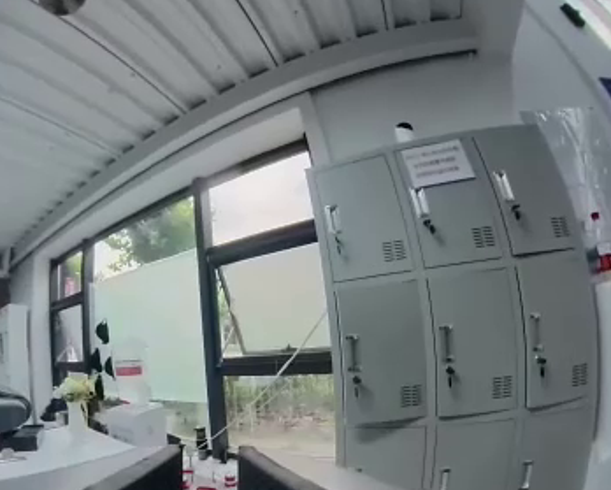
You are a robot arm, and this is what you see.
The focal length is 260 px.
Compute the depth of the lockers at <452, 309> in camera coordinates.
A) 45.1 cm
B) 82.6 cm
B

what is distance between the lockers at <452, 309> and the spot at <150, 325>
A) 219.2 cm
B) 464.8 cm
A

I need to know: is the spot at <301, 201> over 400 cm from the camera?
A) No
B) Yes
A

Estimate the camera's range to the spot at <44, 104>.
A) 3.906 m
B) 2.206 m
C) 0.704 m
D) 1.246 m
D

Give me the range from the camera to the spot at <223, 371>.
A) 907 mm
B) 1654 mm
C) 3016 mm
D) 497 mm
B

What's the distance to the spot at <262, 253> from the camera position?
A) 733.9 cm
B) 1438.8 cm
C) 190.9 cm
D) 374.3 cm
C

